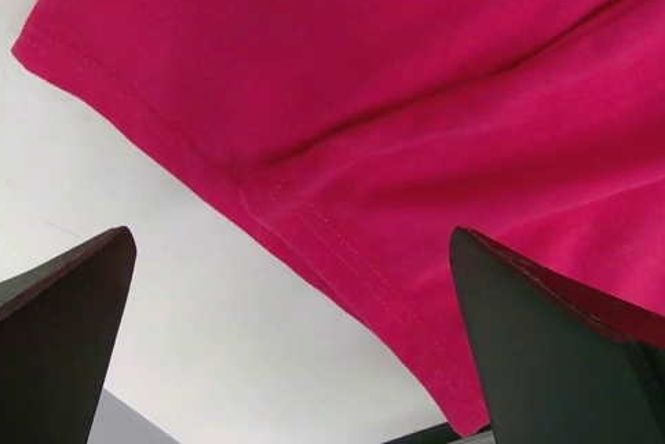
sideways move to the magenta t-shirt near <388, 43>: 0.032 m right.
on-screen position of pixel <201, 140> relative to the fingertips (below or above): Above.
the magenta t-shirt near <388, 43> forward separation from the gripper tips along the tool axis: 0.066 m.
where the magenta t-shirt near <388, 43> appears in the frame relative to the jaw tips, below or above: Above.
